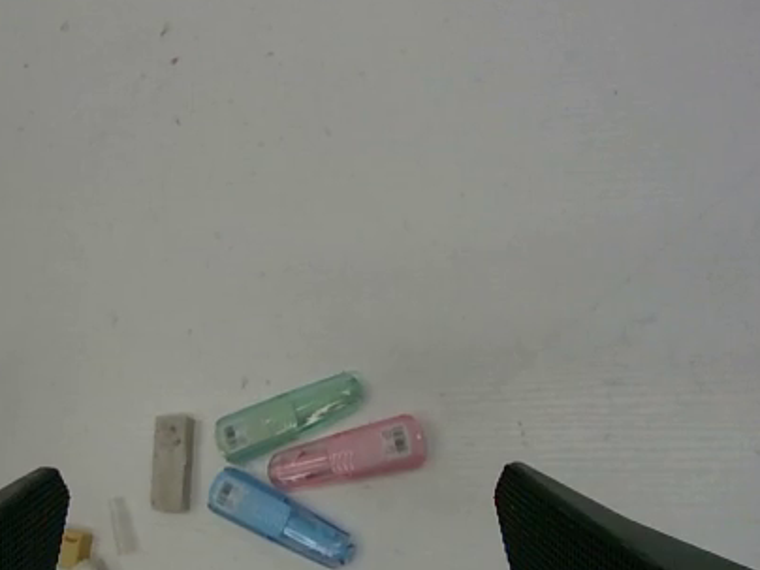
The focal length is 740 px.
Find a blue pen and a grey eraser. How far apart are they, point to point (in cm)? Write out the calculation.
Blue pen: at (241, 499), depth ≈ 39.8 cm
Grey eraser: at (174, 427), depth ≈ 42.7 cm
Difference in the image plane ≈ 5.5 cm
Depth difference = 42.7 − 39.8 = 2.9 cm
Total distance = √(difference in the image plane² + depth difference²) = √(5.5² + 2.9²) = 6.2 cm
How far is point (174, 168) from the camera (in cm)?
47.7
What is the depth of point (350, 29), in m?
0.450
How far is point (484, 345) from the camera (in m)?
0.381
